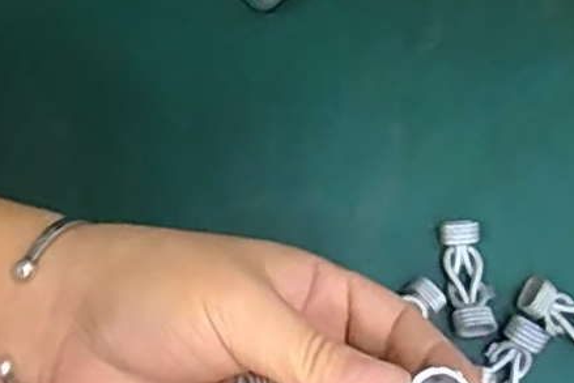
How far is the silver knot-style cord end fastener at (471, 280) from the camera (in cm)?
31.5
